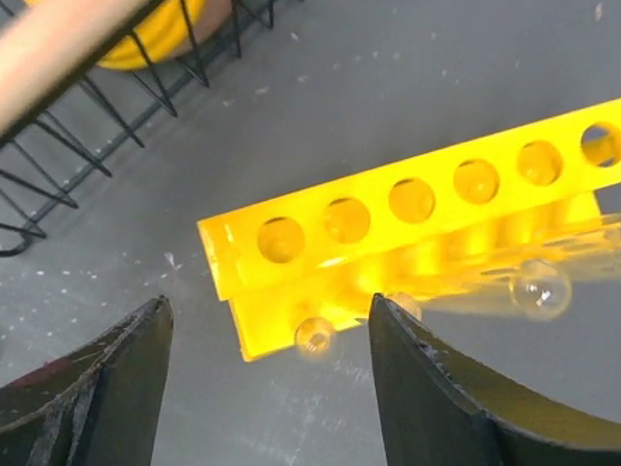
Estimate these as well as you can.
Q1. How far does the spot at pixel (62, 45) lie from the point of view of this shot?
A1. 0.151 meters.

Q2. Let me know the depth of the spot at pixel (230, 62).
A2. 0.354 meters.

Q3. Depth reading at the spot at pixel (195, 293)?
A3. 0.339 meters.

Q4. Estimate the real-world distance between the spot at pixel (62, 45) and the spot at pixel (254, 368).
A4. 0.232 meters.

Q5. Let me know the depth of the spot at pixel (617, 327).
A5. 0.355 meters.

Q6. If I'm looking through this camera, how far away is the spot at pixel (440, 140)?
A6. 0.358 meters.

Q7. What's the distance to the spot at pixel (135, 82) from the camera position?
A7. 0.345 meters.

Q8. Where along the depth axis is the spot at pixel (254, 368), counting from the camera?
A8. 0.337 meters.

